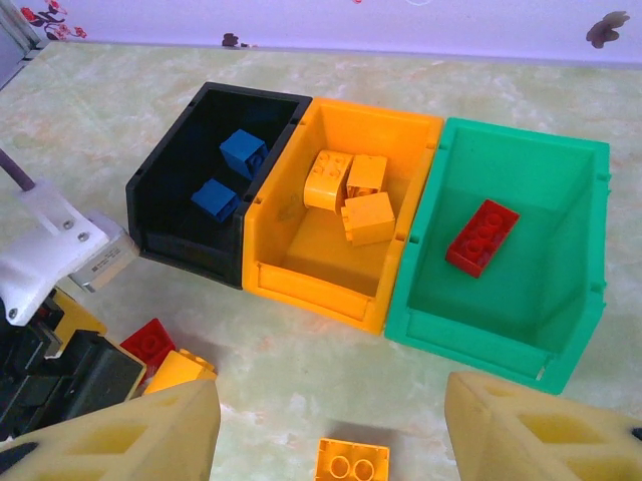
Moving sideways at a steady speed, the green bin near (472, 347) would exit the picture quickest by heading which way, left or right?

Right

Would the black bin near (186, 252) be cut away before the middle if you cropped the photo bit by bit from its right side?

No

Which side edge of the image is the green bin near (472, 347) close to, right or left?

Right

